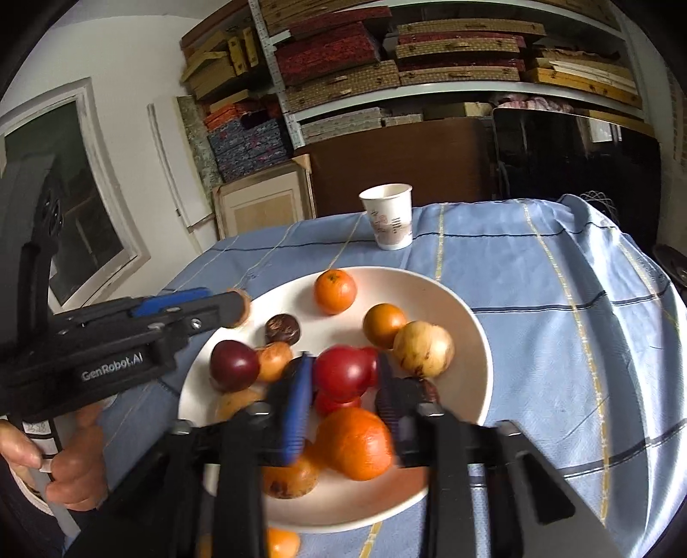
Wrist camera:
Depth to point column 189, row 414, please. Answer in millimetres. 178 millimetres
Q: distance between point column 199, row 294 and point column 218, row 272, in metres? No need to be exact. 0.33 metres
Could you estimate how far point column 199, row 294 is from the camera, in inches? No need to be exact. 7 inches
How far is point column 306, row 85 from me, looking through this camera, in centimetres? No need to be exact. 94 centimetres
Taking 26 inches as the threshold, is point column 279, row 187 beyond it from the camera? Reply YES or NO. YES
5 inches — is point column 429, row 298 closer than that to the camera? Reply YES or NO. NO
